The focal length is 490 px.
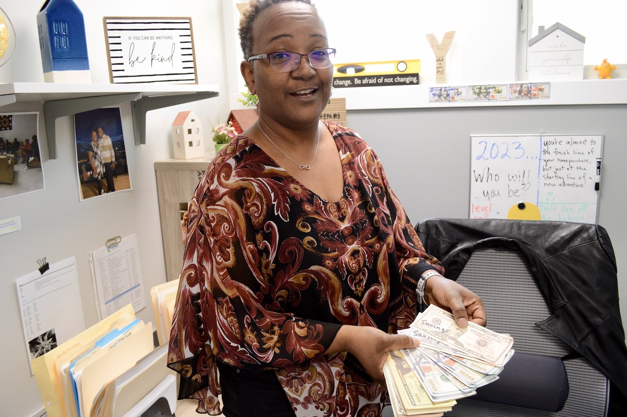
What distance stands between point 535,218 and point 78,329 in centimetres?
203

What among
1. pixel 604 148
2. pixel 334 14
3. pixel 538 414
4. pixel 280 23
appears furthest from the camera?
pixel 334 14

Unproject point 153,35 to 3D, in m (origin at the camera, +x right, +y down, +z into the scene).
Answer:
(-0.58, -0.62, 1.75)

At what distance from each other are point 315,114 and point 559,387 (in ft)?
2.99

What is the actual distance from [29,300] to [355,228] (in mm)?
1087

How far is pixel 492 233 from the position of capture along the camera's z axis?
1406 millimetres

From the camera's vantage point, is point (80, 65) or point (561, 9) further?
point (561, 9)

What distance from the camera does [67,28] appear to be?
4.47 ft

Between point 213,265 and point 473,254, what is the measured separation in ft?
2.60

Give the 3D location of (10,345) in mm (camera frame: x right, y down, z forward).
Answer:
(-902, 407, 1447)

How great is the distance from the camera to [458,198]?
2.47 m

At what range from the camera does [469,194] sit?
96.0 inches

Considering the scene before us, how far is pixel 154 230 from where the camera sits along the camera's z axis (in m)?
2.13

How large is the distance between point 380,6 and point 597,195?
142cm

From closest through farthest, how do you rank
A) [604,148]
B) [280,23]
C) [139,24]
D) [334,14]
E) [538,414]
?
[280,23]
[538,414]
[139,24]
[604,148]
[334,14]

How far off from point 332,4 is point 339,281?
6.77 ft

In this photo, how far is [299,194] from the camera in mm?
1007

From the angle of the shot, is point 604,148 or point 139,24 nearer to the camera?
point 139,24

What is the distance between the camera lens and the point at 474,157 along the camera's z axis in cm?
239

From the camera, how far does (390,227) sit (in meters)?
1.13

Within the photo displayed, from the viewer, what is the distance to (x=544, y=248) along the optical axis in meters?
1.35

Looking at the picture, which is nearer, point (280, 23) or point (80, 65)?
point (280, 23)

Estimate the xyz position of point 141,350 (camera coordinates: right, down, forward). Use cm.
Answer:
(-53, 44, 149)
